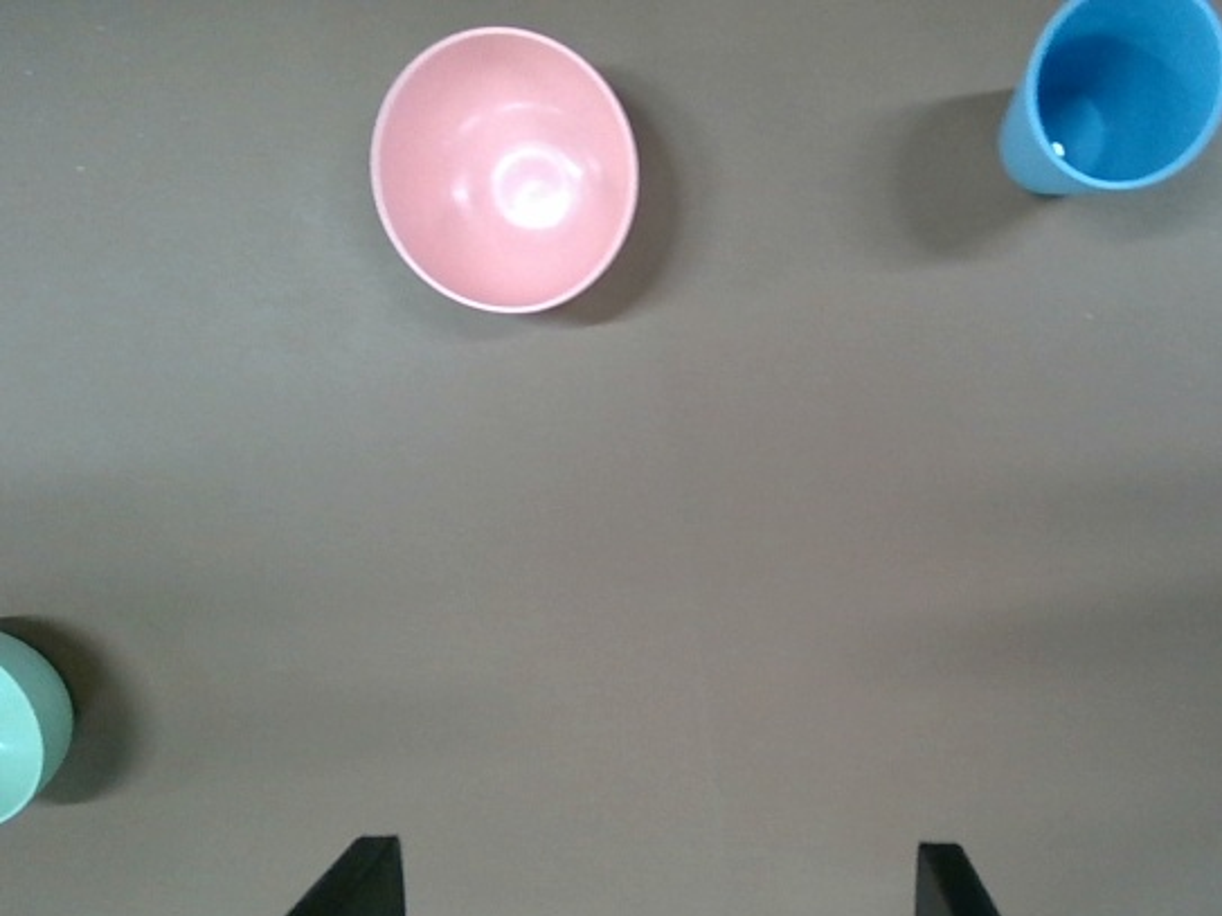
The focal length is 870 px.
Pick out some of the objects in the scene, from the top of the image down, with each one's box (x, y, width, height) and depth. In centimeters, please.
pink bowl: [371, 27, 268, 286], 47.8 cm
mint green cup: [0, 632, 74, 192], 52.5 cm

